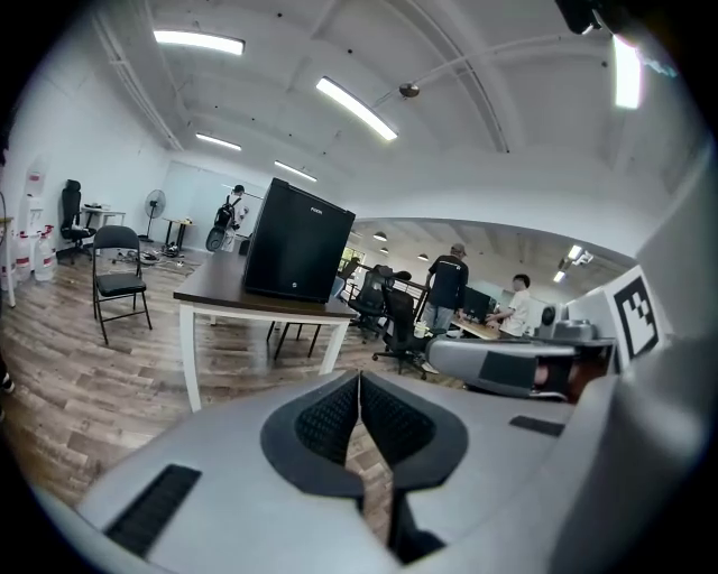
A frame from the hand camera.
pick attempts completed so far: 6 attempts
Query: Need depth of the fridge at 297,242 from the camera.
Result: approximately 0.71 m
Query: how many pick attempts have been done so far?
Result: 6 attempts have been completed so far.
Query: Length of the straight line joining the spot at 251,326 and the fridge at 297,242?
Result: approximately 1.58 m
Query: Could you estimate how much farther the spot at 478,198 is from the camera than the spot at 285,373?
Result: approximately 0.86 m
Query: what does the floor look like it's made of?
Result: wood or wood-look planks
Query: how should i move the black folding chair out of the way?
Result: fold it flat first, keeping your fingers clear of the hinges, then carry it by the frame.
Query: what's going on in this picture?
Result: a fisheye view past a gripper shows a bright workspace with a black box-shaped appliance on a table, some chairs, and a few people in the background.
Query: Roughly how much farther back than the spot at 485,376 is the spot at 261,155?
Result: approximately 3.78 m
